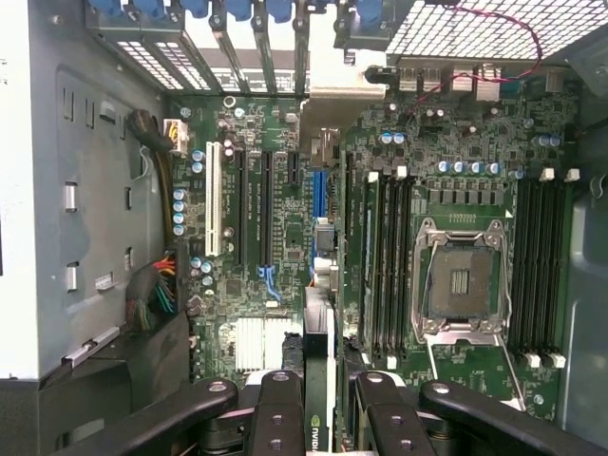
Q1. camera to the processor socket seen at (461, 279) distance pls
Answer in centimetres. Format: JSON
A1. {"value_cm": 30.2}

Q2. Q: distance between the processor socket seen at (461, 279) and the point at (416, 327) (centimetres)? Format: JSON
A2. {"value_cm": 5.3}

Q3. Which sits closer to the camera, the point at (440, 236) or the point at (245, 79), in this frame? Format: JSON
A3. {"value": "point at (245, 79)"}

Q4. How far back from the lens is the point at (416, 327) (centimetres)? Format: JSON
A4. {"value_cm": 30.3}

Q5. Which is closer to where the photo was taken from, the point at (252, 241) or the point at (57, 280)? Format: JSON
A5. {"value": "point at (57, 280)"}

Q6. Which is at a greater distance from the camera, the point at (258, 276) or the point at (180, 19)? Format: JSON
A6. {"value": "point at (258, 276)"}

